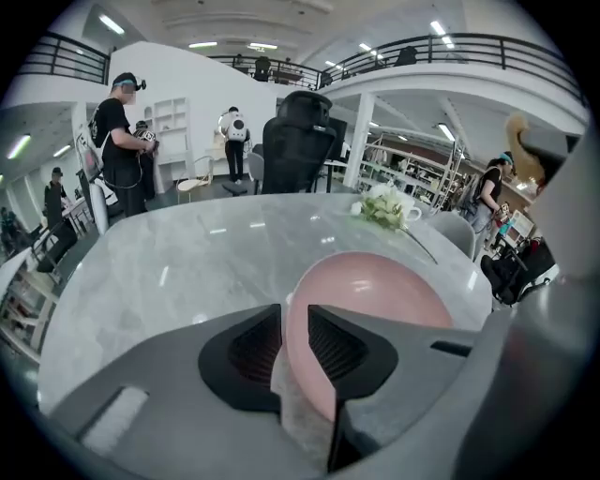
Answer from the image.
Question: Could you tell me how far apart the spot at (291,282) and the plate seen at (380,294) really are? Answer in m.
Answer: 0.151 meters

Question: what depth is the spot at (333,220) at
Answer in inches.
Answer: 15.7 inches

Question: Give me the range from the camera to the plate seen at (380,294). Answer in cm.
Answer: 20.7 centimeters

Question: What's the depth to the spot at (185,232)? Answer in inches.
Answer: 11.2 inches

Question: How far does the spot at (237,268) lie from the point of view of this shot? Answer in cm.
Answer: 22.7 centimeters

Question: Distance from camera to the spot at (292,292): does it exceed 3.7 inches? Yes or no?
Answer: yes

